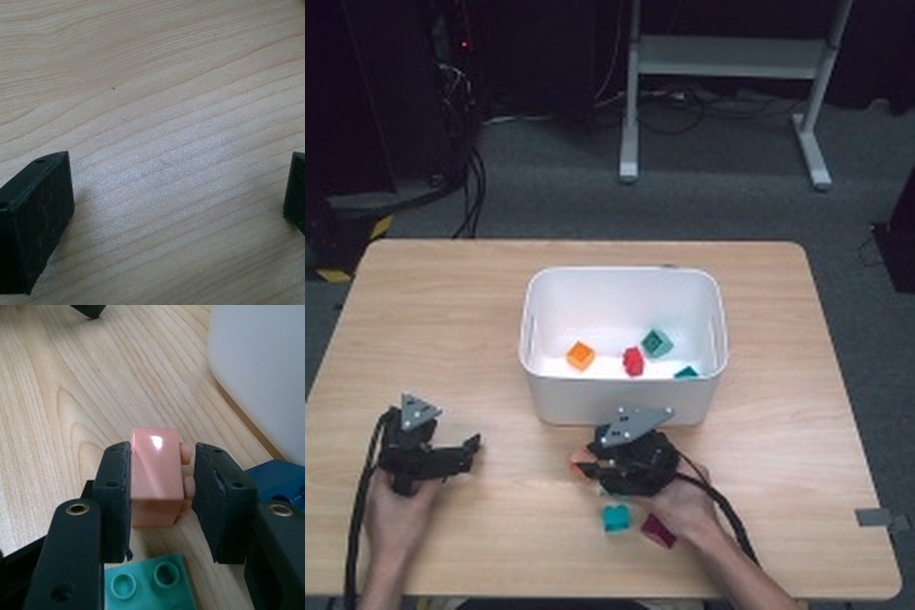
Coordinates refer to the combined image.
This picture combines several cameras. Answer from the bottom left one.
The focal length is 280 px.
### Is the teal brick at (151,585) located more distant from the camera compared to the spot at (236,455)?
No

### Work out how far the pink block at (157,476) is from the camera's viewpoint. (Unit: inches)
3.8 in

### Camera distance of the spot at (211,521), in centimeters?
8.5 cm

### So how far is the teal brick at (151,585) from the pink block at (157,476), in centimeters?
4.1 cm

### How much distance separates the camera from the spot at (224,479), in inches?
3.1 in

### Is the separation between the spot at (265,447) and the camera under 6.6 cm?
No

